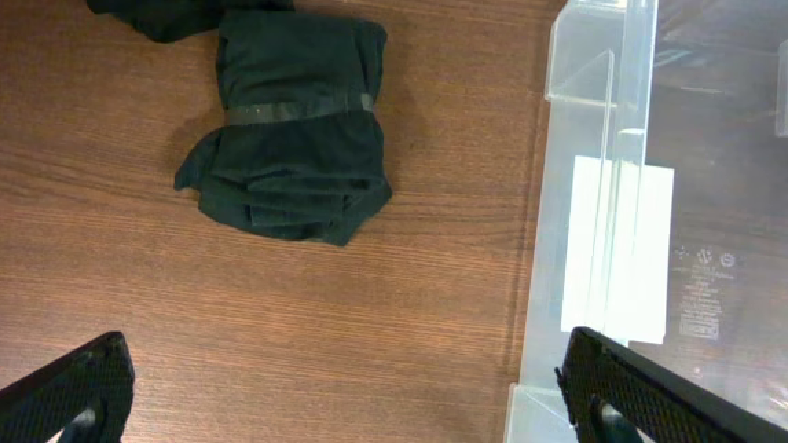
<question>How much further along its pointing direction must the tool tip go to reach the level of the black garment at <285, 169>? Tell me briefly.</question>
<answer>Still 19.3cm.</answer>
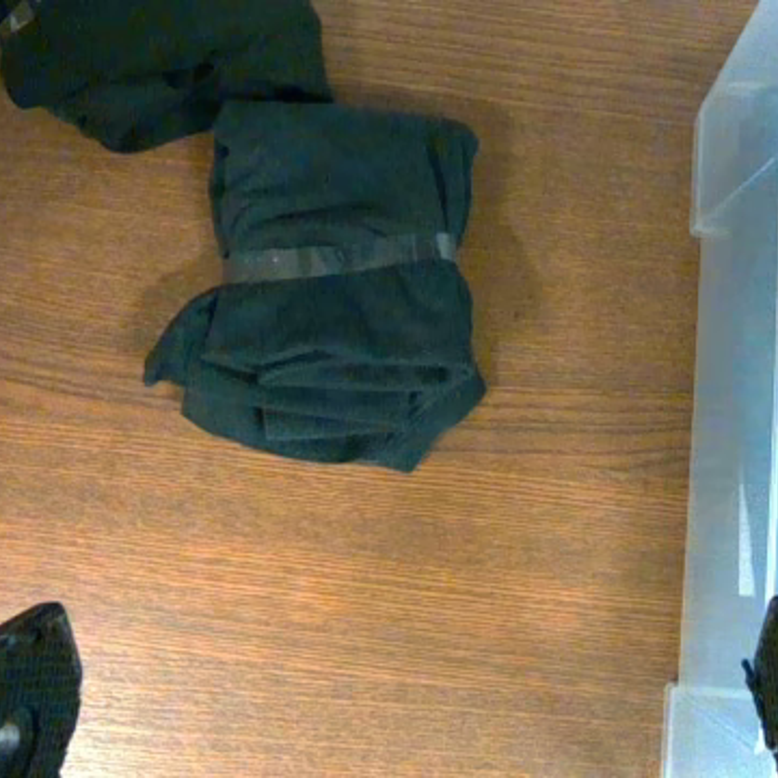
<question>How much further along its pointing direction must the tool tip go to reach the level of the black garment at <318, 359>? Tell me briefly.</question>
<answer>Still 19.3cm.</answer>
